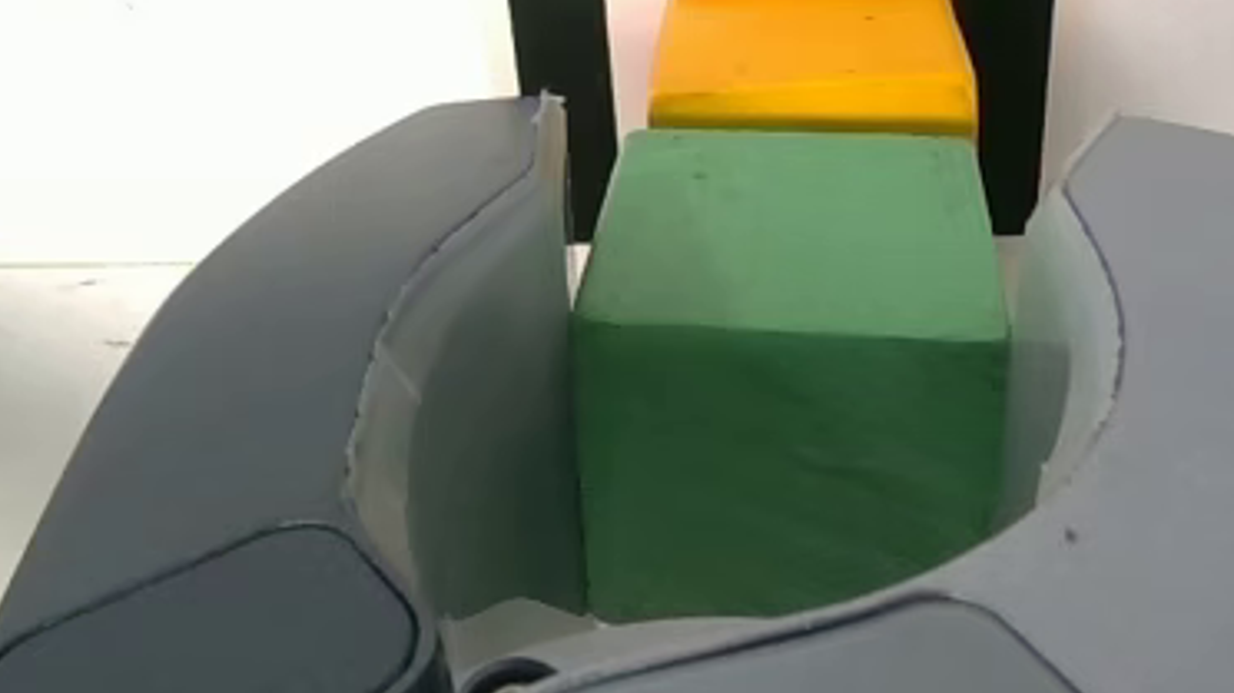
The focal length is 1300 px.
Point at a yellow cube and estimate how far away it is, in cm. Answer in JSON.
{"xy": [857, 51], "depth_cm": 16.5}
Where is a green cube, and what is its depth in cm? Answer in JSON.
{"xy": [791, 333], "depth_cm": 11.7}
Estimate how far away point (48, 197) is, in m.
0.28
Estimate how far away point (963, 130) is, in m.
0.15
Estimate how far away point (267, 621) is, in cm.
7.0
